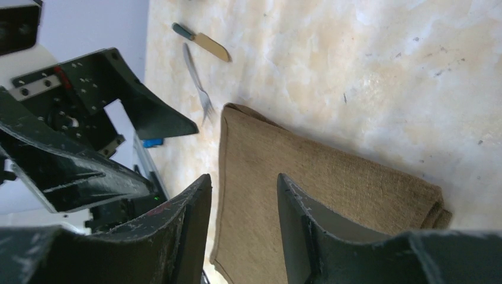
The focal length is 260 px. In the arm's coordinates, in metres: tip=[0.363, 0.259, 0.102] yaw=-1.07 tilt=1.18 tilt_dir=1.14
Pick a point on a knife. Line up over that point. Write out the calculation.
Knife: at (199, 38)
Going straight down, the gripper lands at: (328, 169)
Error right in the image ≈ -0.230 m
Error up in the image ≈ 0.167 m
Image right, in the arm's axes = (cos(yaw), sin(yaw)) = (cos(-1.07), sin(-1.07)) = (0.480, -0.877)
Image up, in the arm's axes = (-sin(yaw), cos(yaw)) = (0.877, 0.480)
Move = error right × image right + error up × image up = -0.230 × (0.480, -0.877) + 0.167 × (0.877, 0.480) = (0.036, 0.282) m
Target = tip + move = (0.363, 0.259) + (0.036, 0.282) = (0.399, 0.541) m
Distance to move = √(0.036² + 0.282²) = 0.284 m
Lined up before the move (within 0.02 m)? 0.284 ≥ 0.02, so no
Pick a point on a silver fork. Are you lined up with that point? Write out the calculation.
Silver fork: at (206, 103)
Going straight down, the gripper lands at: (328, 169)
Error right in the image ≈ -0.226 m
Error up in the image ≈ 0.071 m
Image right, in the arm's axes = (cos(yaw), sin(yaw)) = (cos(-1.07), sin(-1.07)) = (0.480, -0.877)
Image up, in the arm's axes = (-sin(yaw), cos(yaw)) = (0.877, 0.480)
Move = error right × image right + error up × image up = -0.226 × (0.480, -0.877) + 0.071 × (0.877, 0.480) = (-0.046, 0.232) m
Target = tip + move = (0.363, 0.259) + (-0.046, 0.232) = (0.317, 0.491) m
Distance to move = √((-0.046)² + 0.232²) = 0.237 m
Lined up (within 0.02 m)? 0.237 ≥ 0.02, so no
